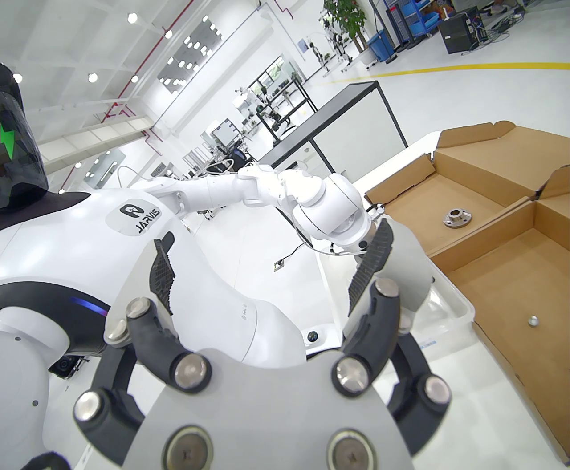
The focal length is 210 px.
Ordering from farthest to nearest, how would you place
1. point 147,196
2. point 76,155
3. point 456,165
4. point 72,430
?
point 76,155 > point 72,430 > point 456,165 > point 147,196

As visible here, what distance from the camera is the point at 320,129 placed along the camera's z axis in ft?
3.09

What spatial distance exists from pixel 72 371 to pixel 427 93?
20.442 ft

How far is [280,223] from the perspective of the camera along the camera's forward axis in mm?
2985

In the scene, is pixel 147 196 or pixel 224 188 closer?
pixel 147 196

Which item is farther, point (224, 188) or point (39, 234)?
point (224, 188)

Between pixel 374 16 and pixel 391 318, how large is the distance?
460.3cm

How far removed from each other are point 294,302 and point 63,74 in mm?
5535

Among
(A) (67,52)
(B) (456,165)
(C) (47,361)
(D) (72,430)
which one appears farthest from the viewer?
(A) (67,52)

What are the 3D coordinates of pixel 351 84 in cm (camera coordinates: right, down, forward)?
(40.0, -74.3, 105.2)

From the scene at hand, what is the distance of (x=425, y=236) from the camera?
51.0 cm

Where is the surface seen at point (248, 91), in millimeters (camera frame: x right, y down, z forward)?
(-601, -3239, 4927)

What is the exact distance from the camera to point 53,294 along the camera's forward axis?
25.1 centimetres

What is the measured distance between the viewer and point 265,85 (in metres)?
4.98

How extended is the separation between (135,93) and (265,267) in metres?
5.98

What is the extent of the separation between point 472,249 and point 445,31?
13.235ft

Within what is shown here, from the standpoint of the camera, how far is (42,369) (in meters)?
0.24

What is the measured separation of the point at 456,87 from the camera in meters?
2.13

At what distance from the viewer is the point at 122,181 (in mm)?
5537

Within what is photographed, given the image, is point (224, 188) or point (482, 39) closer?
point (224, 188)

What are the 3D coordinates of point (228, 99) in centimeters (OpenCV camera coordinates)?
(-115.1, -329.4, 530.0)

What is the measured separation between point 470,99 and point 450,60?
54.41 inches

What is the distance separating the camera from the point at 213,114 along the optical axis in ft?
18.15
